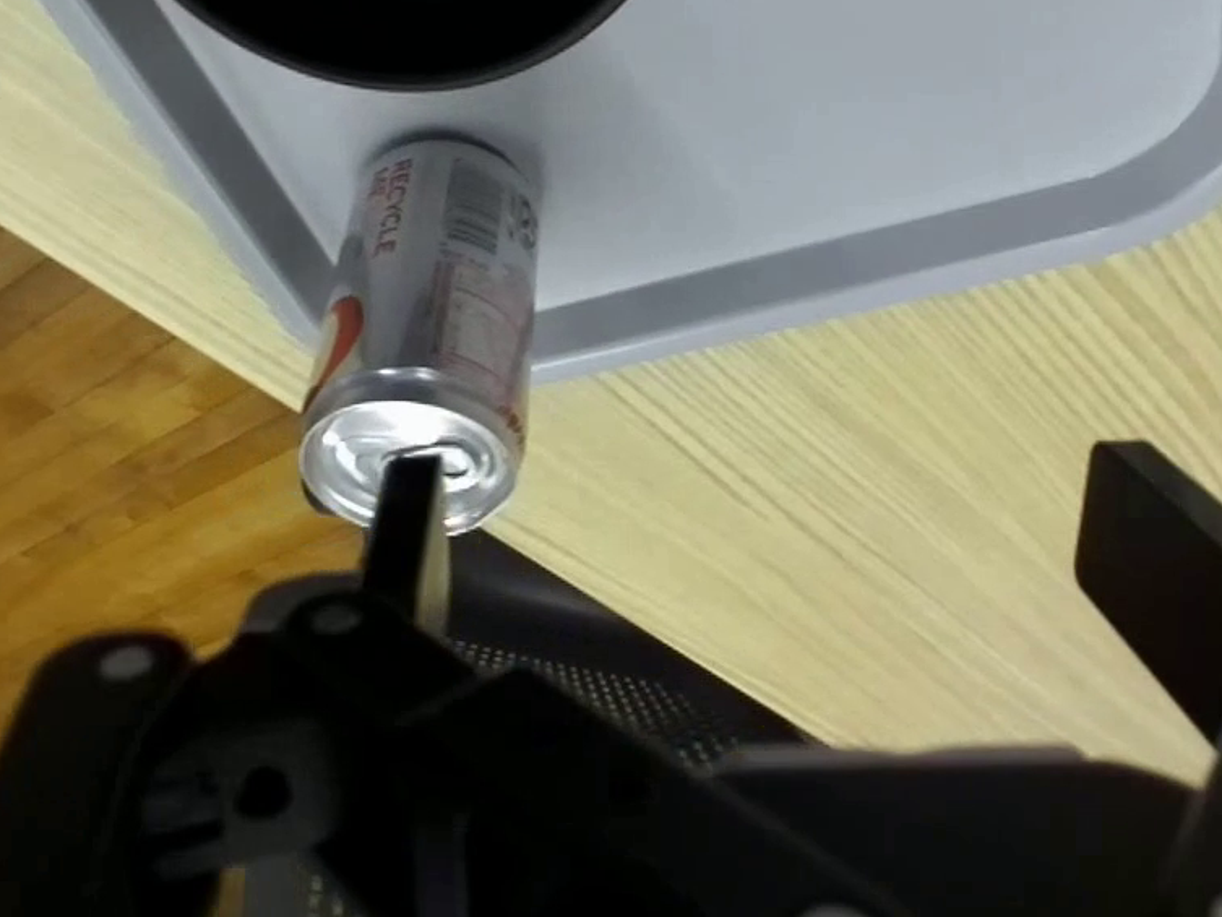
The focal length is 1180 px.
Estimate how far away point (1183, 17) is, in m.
0.313
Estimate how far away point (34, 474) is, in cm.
166.8
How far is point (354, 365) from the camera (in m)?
0.284
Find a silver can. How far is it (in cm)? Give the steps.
Pixel: (448, 260)
Edges: (322, 324), (532, 343)
Size in the image = sqrt((532 - 322)**2 + (343 - 324)**2) = 211 px
Actual size ~ 5.4 cm
Distance = focal length * actual size / size in the image = 1180 * 5.4 / 211 = 30.2 cm
